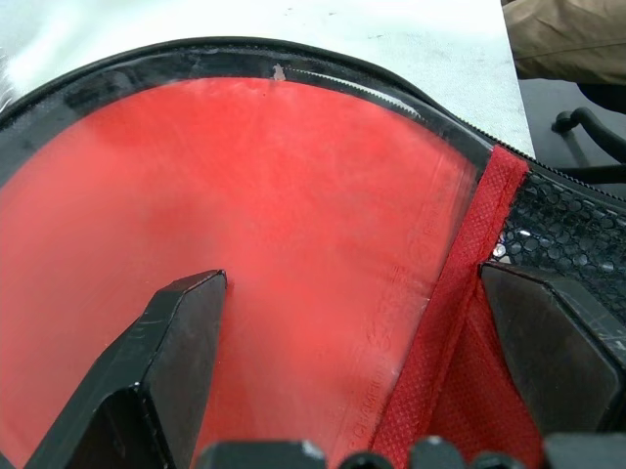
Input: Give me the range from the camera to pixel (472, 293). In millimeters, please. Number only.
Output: 101
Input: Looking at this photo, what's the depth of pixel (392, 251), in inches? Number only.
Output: 4.4
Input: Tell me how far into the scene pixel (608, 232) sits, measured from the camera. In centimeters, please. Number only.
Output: 10.2
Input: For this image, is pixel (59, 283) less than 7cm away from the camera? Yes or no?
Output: no
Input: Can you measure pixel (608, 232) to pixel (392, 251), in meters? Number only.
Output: 0.058
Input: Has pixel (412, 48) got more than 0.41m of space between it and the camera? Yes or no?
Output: no
